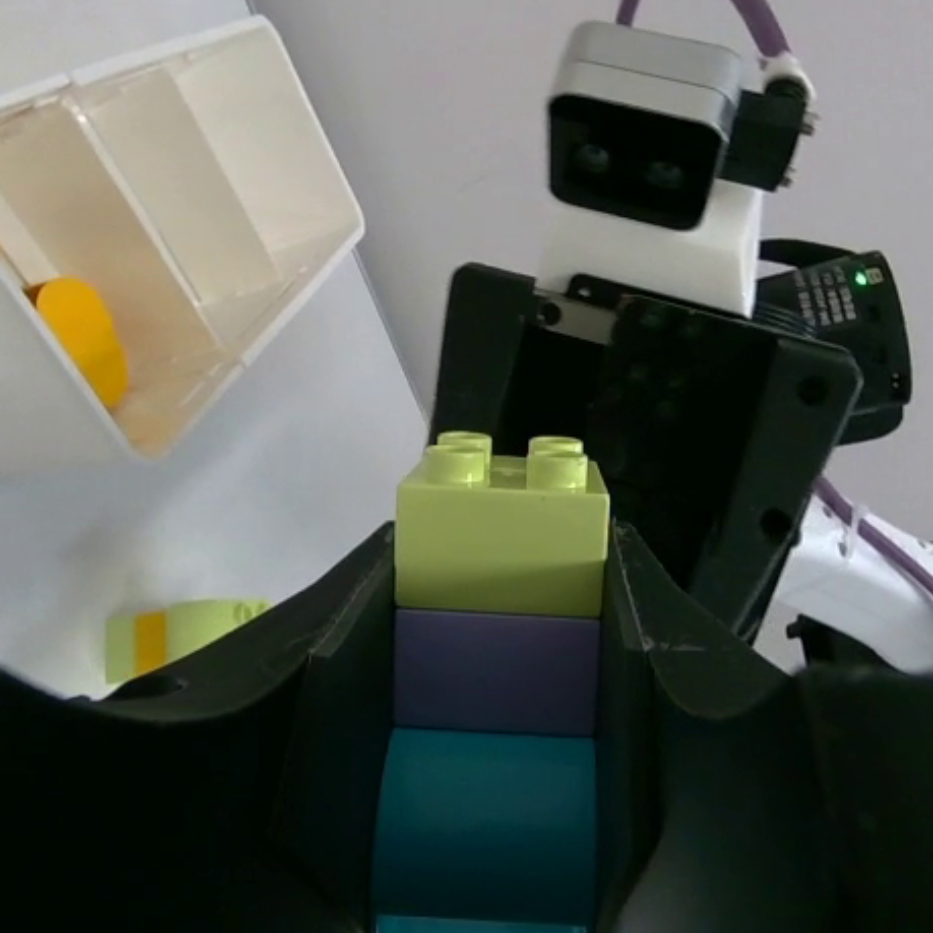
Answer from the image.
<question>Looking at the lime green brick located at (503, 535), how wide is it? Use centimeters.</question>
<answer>3.1 cm.</answer>
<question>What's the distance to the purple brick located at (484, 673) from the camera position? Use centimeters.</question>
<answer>11.8 cm.</answer>
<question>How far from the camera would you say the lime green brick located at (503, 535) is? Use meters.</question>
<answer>0.118 m.</answer>
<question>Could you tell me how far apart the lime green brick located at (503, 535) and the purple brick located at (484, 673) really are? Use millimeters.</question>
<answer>21 mm.</answer>
